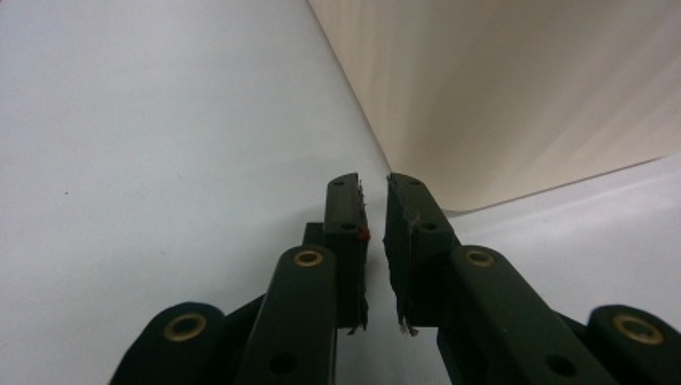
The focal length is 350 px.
Prompt: depth from camera for the spot located at (513,89)
Measure in centimetres. Answer in JSON.
Response: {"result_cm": 7.4}

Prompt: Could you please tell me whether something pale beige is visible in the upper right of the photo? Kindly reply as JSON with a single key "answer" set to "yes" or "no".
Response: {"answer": "yes"}

Prompt: is the point at (270,87) nearer to camera compared to the point at (461,66)
Answer in JSON.
Response: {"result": false}

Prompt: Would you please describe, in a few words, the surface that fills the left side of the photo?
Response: A plain, whitish surface

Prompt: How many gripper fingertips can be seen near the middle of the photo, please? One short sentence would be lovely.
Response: There are two gripper fingertips.

